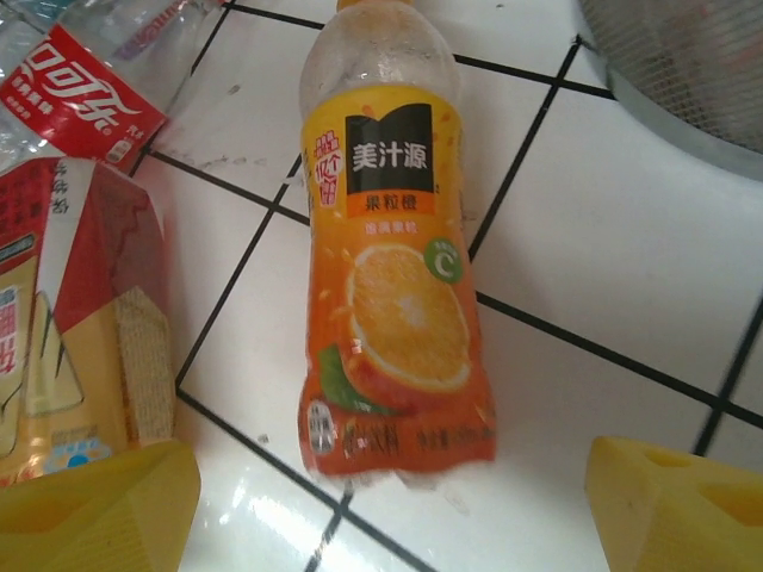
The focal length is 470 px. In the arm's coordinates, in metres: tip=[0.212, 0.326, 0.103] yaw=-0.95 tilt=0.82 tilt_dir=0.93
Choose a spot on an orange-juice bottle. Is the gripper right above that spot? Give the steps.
Orange-juice bottle: at (398, 399)
Where the gripper would land: (431, 458)
Gap right in the picture ≈ -0.008 m
Gap up in the picture ≈ 0.015 m
Picture right, in the arm's axes = (cos(yaw), sin(yaw)) = (cos(-0.95), sin(-0.95)) = (0.582, -0.813)
Picture up, in the arm's axes = (-sin(yaw), cos(yaw)) = (0.813, 0.582)
Move = gap right × picture right + gap up × picture up = -0.008 × (0.582, -0.813) + 0.015 × (0.813, 0.582) = (0.008, 0.015) m
Goal = tip + move = (0.212, 0.326) + (0.008, 0.015) = (0.220, 0.341) m
Length of the move = √(0.008² + 0.015²) = 0.017 m
Lined up (within 0.02 m)? 0.017 < 0.02, so yes
